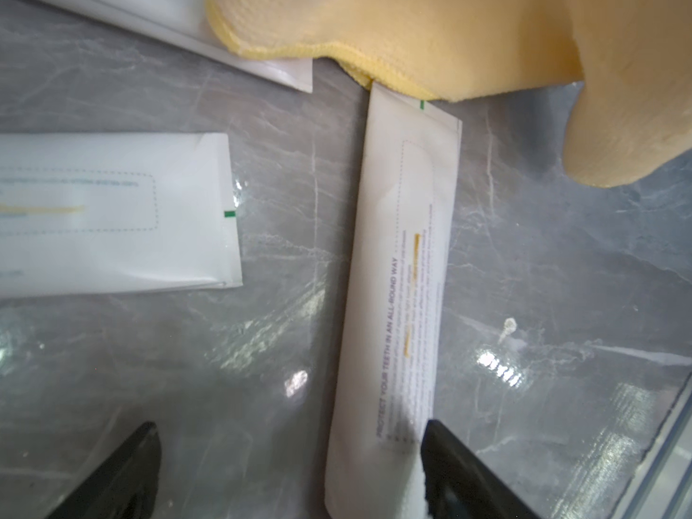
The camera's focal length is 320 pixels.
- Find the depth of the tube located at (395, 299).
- Approximately 11.8 cm.
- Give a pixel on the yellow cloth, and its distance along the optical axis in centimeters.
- (489, 37), 12.7 cm
